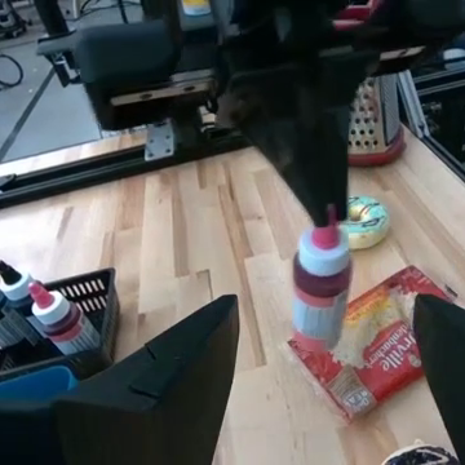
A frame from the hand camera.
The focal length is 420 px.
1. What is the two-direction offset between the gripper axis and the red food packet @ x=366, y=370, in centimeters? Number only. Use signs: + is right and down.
(5.6, 17.9)
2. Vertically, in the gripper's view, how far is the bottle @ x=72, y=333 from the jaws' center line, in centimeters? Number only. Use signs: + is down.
16.1
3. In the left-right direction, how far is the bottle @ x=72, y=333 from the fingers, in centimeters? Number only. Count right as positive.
-21.3
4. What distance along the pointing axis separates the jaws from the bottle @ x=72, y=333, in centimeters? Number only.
23.5
